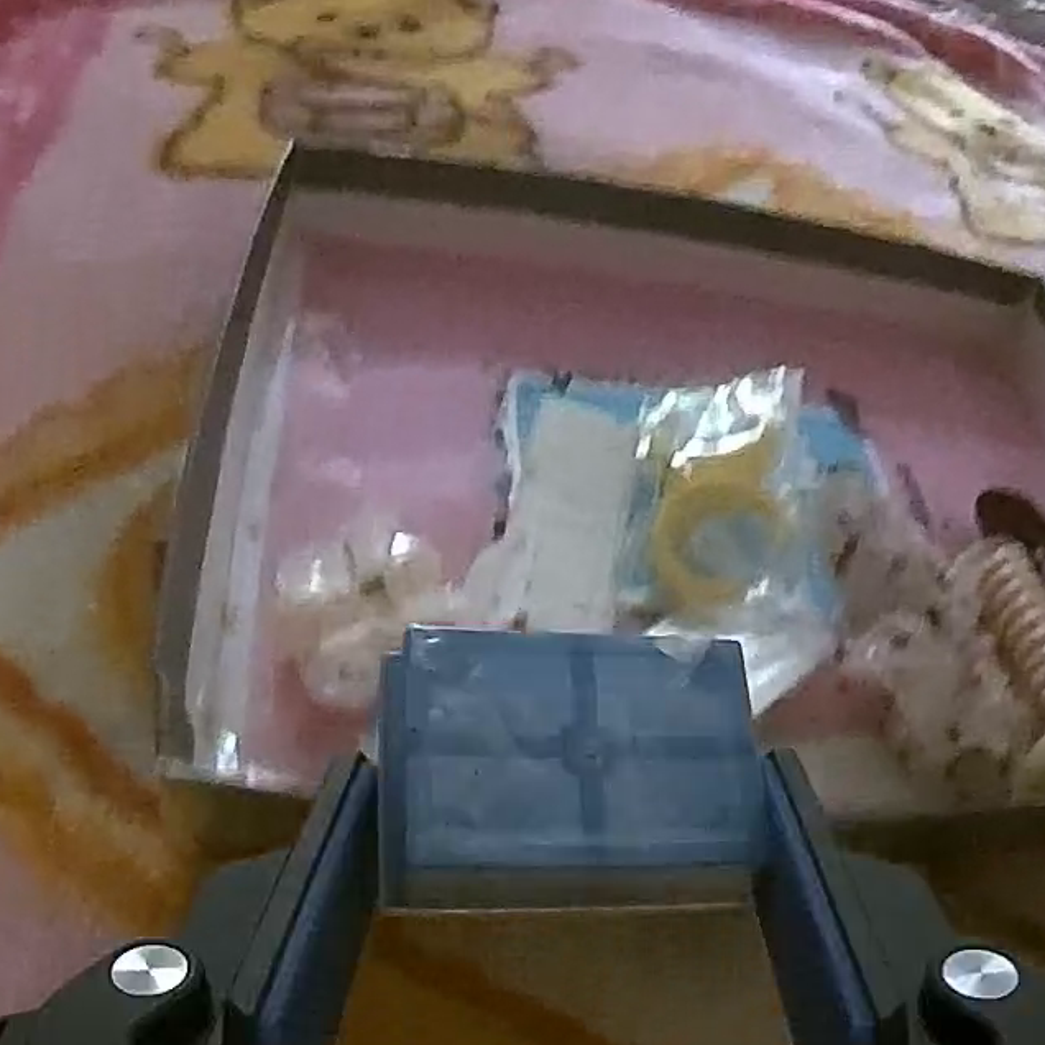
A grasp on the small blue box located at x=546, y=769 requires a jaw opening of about 1.6in.
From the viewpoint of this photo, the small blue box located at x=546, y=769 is 4.1in away.
